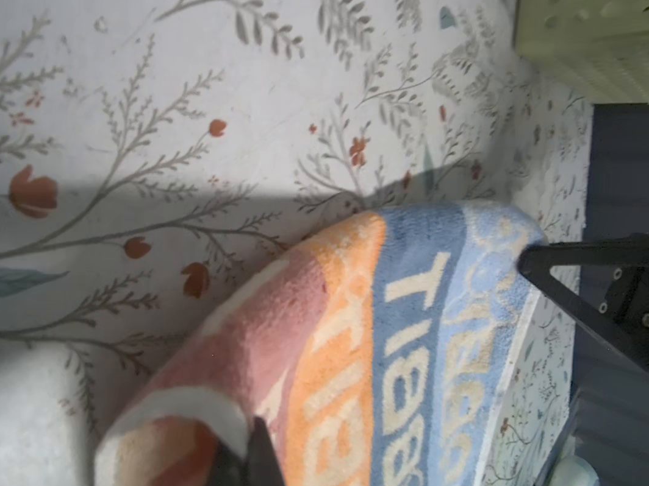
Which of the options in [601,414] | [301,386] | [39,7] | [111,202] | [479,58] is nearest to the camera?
[39,7]

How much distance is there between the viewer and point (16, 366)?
91mm

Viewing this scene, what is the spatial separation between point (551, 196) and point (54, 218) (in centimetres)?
46.3

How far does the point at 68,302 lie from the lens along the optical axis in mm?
99

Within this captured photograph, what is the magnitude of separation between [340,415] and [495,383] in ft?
0.54

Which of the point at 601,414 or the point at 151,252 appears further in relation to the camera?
the point at 601,414

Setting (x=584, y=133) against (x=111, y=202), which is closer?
(x=111, y=202)

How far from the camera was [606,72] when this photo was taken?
0.36 meters

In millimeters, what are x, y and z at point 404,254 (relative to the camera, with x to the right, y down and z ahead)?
(35, 4, 204)

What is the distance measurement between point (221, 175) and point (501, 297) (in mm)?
212

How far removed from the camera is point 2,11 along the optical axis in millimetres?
76

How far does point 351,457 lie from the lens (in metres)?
0.21

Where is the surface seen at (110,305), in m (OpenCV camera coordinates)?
(-0.061, 0.017, 0.108)

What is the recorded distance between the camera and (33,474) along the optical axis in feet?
0.32

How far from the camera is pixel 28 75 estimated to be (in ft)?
0.27

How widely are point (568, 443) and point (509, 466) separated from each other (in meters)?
0.30

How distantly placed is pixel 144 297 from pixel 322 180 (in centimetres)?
8.8

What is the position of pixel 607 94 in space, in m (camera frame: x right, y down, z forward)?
(0.274, -0.142, 0.466)

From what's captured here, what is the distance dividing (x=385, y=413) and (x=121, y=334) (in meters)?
0.15

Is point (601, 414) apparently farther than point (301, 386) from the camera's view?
Yes

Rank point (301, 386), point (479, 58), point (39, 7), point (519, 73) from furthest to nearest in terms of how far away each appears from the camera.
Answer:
point (519, 73) > point (479, 58) > point (301, 386) > point (39, 7)

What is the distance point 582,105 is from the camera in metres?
0.50

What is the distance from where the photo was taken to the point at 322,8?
158mm
